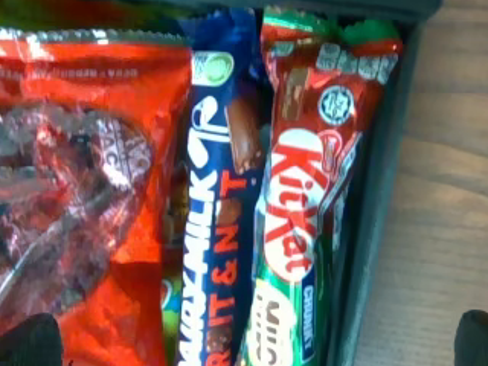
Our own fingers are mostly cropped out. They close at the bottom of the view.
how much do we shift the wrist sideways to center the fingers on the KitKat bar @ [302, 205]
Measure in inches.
Roughly 0.5 inches to the right.

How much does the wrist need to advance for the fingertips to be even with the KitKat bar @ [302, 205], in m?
Around 0.042 meters to go.

